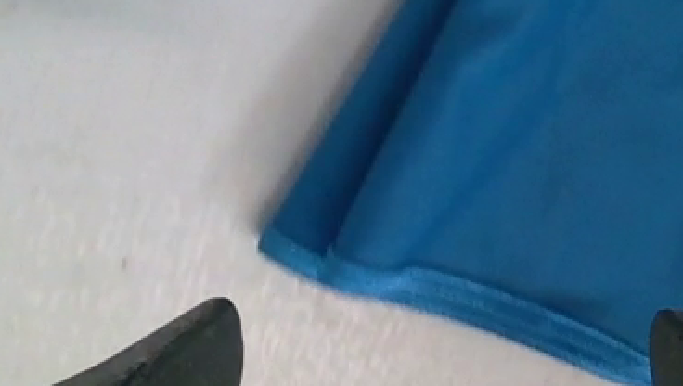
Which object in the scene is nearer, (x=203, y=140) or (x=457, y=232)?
(x=203, y=140)

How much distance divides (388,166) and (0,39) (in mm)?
89

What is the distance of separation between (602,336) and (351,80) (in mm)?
142

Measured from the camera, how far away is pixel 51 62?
184 mm

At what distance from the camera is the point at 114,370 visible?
111 mm

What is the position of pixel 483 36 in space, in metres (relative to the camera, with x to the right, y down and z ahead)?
(0.035, -0.038, 0.193)

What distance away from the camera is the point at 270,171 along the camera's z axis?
0.213 m

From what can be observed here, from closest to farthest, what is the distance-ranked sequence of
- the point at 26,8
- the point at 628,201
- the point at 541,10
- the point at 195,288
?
the point at 26,8 → the point at 541,10 → the point at 195,288 → the point at 628,201

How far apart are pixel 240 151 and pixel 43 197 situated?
1.84 inches

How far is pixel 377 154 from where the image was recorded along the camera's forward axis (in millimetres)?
205

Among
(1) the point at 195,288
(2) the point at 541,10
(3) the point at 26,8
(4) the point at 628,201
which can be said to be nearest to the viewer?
(3) the point at 26,8

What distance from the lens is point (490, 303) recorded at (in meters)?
0.253

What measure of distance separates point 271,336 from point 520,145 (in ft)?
0.303

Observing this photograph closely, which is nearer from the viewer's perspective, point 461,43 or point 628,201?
point 461,43

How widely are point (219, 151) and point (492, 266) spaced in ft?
0.311

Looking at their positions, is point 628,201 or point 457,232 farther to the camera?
point 628,201

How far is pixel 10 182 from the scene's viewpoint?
193mm

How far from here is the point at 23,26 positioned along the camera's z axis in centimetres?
17.9

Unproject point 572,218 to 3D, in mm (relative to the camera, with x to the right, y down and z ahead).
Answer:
(76, 8, 253)

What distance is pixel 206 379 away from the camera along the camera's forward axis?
133 mm

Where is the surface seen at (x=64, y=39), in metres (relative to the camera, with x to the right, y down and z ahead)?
(-0.059, -0.033, 0.183)

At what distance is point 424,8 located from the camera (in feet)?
0.658

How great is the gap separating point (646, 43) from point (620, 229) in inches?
2.55
